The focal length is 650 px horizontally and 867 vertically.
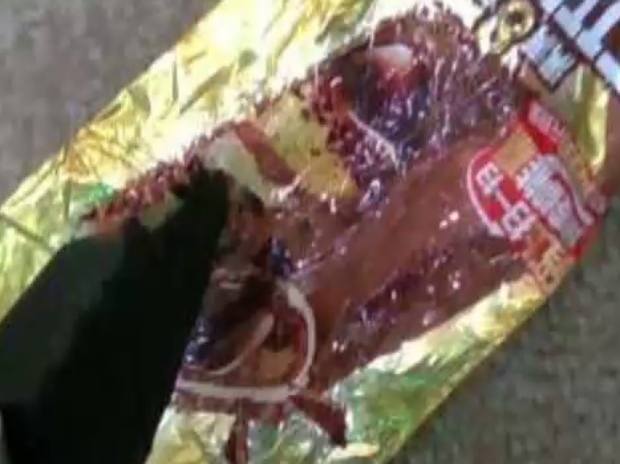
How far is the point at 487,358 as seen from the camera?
0.120 metres

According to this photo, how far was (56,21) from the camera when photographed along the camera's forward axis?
0.493ft

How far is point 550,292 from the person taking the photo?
113 mm

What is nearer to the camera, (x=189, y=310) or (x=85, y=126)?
(x=189, y=310)

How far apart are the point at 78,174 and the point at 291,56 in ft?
0.145

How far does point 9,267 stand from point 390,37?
0.078 m

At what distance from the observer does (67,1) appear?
15.0 centimetres

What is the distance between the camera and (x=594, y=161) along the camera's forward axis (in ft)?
0.365

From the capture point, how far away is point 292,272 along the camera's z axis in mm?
123

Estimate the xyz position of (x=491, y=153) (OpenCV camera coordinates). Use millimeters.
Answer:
(33, -11, 115)

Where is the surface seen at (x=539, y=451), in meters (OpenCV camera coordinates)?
(0.042, 0.031, 0.115)

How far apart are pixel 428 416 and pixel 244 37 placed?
0.064 metres

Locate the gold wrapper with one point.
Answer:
[426, 101]

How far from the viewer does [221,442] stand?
123 mm

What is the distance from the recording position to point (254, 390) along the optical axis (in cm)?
12.3

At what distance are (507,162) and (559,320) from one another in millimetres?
25

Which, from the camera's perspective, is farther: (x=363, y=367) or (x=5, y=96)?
(x=5, y=96)
